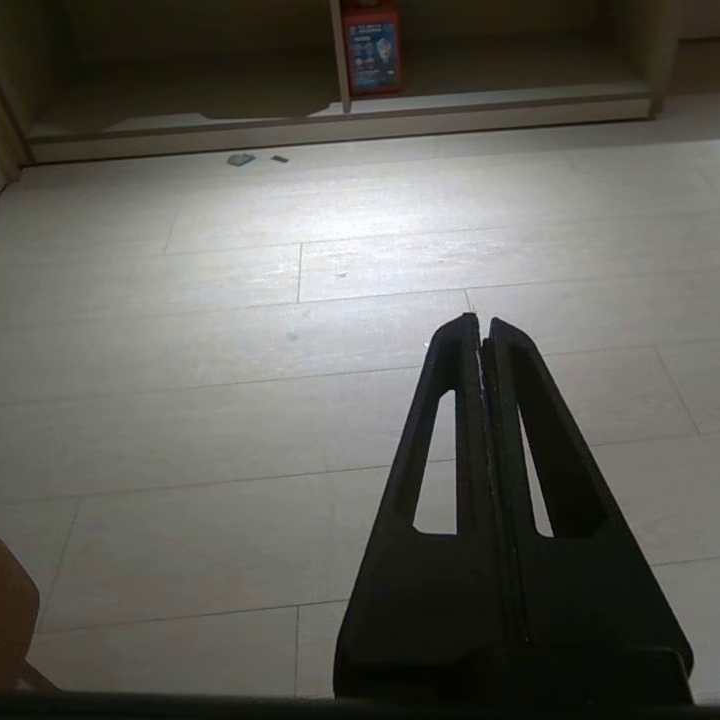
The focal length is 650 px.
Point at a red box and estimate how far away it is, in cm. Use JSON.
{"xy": [370, 61], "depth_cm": 162.8}
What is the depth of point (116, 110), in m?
1.65
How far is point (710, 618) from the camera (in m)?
0.77
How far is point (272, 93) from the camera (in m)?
1.69
